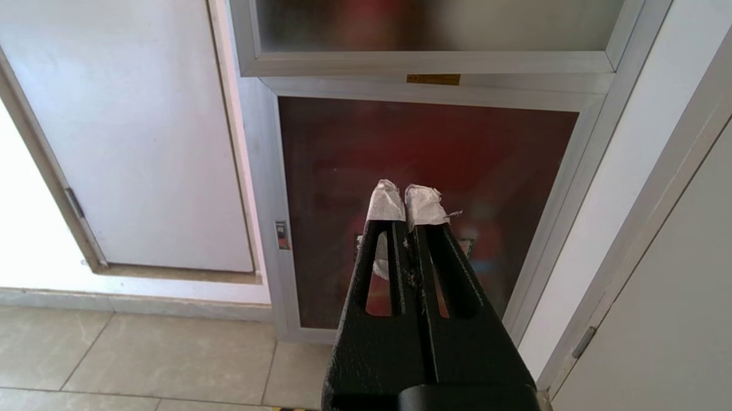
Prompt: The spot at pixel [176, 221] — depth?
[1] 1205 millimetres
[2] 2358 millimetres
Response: [1]

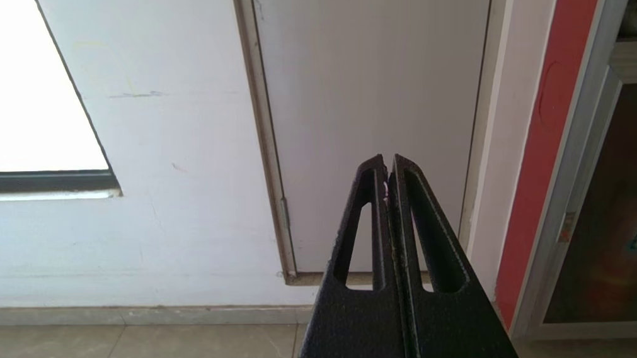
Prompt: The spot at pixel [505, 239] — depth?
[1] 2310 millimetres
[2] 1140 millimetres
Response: [2]

